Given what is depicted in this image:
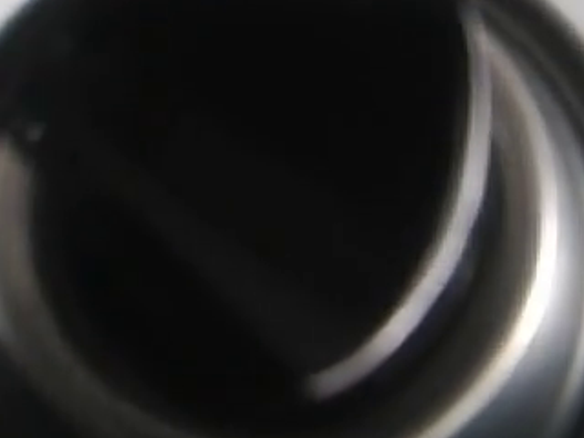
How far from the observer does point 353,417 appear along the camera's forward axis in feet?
0.263

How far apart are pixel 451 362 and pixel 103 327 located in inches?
1.22

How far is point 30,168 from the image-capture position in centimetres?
8.0

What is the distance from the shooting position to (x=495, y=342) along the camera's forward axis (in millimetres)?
82

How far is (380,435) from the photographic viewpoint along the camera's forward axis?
0.080 meters

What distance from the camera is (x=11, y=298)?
81 mm

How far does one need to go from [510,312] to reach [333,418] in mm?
18

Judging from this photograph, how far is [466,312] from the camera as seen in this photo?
0.082m

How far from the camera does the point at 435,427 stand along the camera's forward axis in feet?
0.262

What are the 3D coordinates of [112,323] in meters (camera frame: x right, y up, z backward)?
(-0.016, -0.009, -0.082)

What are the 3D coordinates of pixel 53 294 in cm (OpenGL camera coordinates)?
(-2.1, -0.7, -8.2)

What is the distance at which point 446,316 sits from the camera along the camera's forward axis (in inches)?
3.24

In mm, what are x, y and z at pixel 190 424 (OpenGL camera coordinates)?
(-9, -18, -81)

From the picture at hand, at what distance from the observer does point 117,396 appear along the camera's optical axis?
0.266 feet
